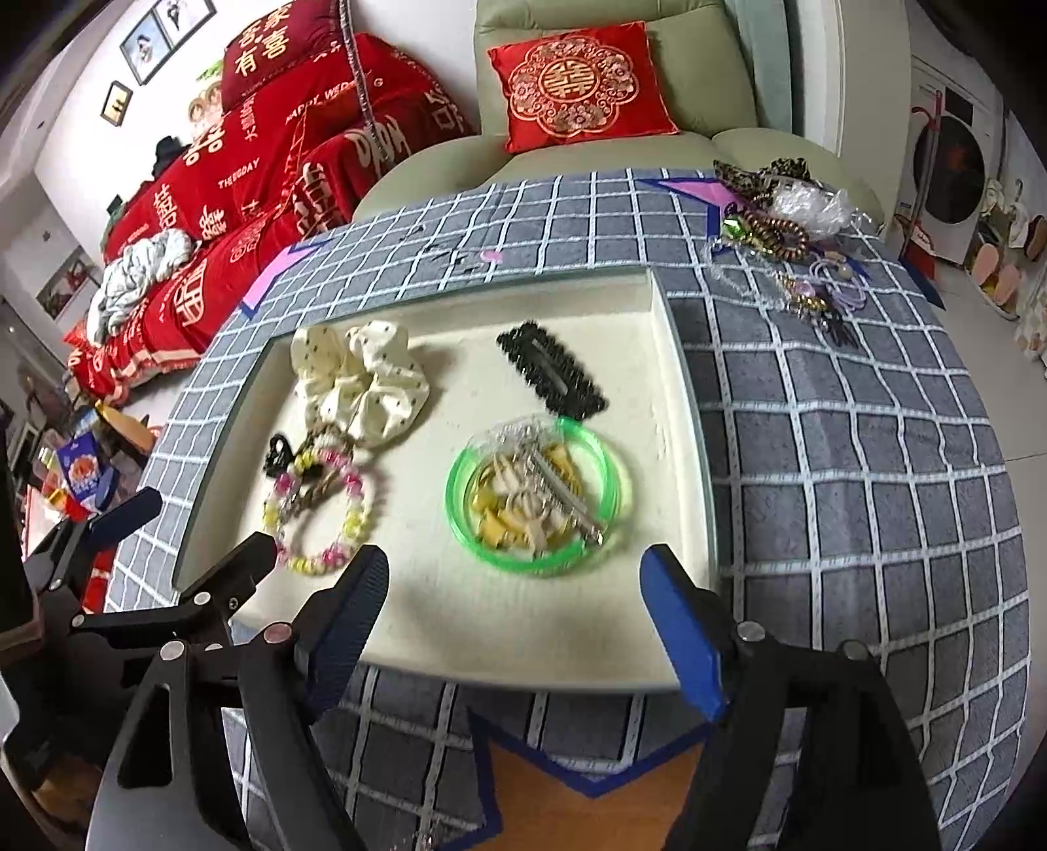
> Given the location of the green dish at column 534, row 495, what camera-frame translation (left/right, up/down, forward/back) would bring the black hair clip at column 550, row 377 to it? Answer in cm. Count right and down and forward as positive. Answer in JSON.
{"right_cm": -1.1, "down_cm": 5.9, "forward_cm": -3.7}
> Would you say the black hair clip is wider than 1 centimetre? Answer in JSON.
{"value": true}
